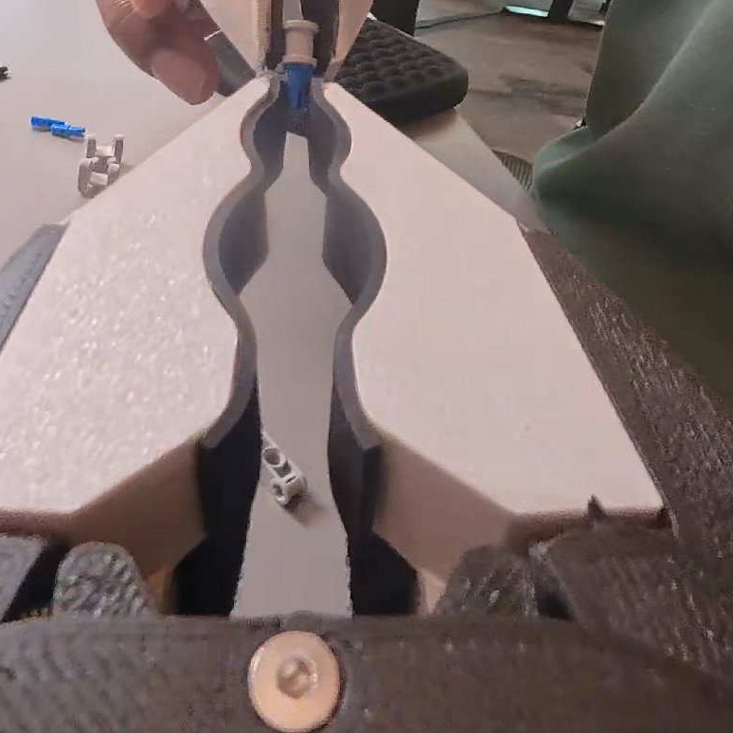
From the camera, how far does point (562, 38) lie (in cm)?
331.2

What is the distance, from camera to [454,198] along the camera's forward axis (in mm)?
101

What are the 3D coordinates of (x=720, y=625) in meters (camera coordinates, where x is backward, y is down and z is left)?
(-0.067, 0.017, -0.026)

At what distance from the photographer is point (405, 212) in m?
0.098

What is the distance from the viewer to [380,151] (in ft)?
0.352

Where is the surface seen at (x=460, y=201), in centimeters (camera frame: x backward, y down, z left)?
(-10.1, -2.3, -1.2)

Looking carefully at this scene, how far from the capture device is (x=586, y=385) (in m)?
0.081

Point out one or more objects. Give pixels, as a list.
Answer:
- small blue pin (300, 89)
- grey connector (101, 160)

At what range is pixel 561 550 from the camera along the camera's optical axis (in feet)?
0.229

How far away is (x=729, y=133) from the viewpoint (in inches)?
11.19

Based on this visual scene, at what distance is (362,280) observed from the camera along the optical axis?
0.098 m
